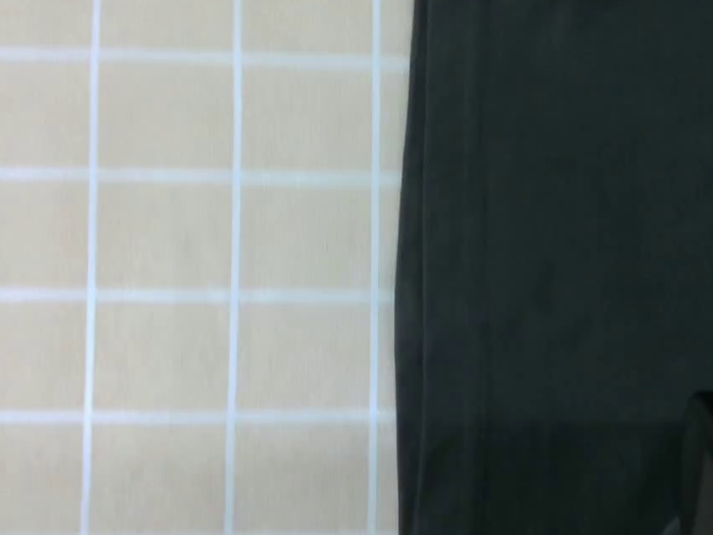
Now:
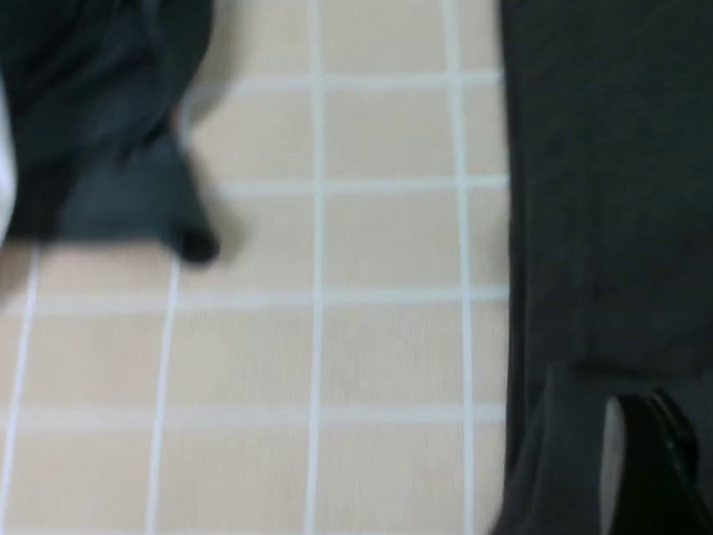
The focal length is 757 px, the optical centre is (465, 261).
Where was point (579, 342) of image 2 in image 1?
[478, 6]
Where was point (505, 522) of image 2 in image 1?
[408, 156]
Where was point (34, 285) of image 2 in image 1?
out of view
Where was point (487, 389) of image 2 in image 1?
[397, 48]
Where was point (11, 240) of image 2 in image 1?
out of view
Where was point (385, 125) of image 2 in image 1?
out of view
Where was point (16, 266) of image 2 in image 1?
out of view
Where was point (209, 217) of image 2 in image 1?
out of view
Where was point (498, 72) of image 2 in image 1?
out of view
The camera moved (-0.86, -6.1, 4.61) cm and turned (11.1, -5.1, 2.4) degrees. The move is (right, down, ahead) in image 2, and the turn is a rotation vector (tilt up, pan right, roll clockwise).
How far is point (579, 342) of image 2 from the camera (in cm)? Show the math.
Match in image 1: (478, 6)
Lens distortion: small
With the camera's turn undone = (478, 6) rotated by (-11.1, 5.1, -2.4) degrees = (536, 159)
Disparity in y = 159 - 342 = -183 px
Pixels from centre = 159 - 261 = -102 px
Depth = (focal length × move down - pixels from centre × move ahead) / disparity = (757 × (-6.1) - (-102) × 4.61) / (-183) = (-4617.7 - (-470.22)) / (-183) = -4147.48 / (-183) = 22.7 cm
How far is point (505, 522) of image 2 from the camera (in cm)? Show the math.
Match in image 1: (408, 156)
Lens distortion: small
With the camera's turn undone = (408, 156) rotated by (-11.1, 5.1, -2.4) degrees = (475, 305)
Disparity in y = 305 - 522 = -217 px
Pixels from centre = 305 - 261 = 44 px
Depth = (focal length × move down - pixels from centre × move ahead) / disparity = (757 × (-6.1) - 44 × 4.61) / (-217) = (-4617.7 - 202.84) / (-217) = -4820.54 / (-217) = 22.2 cm
